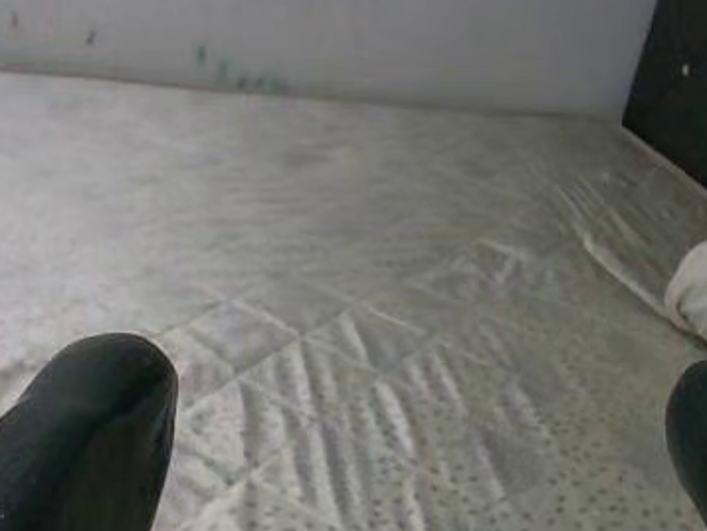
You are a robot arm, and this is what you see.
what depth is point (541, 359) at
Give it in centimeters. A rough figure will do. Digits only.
88
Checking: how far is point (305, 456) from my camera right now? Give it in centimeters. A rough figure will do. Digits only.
69
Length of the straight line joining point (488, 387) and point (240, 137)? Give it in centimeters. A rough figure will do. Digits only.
70
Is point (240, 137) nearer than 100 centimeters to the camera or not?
no
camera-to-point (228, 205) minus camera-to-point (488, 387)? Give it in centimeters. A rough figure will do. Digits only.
29
